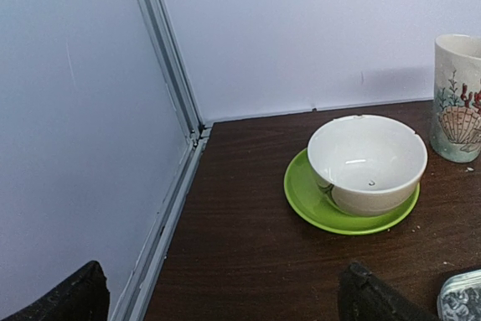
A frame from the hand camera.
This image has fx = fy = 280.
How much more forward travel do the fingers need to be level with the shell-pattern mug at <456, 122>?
approx. 16.5 centimetres
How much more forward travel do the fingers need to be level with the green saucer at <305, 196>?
approx. 16.9 centimetres
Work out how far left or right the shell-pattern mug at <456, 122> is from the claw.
right by 26.5 centimetres
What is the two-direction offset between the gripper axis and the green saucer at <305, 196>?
right by 8.7 centimetres and down by 8.8 centimetres
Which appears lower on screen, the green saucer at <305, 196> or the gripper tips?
the gripper tips
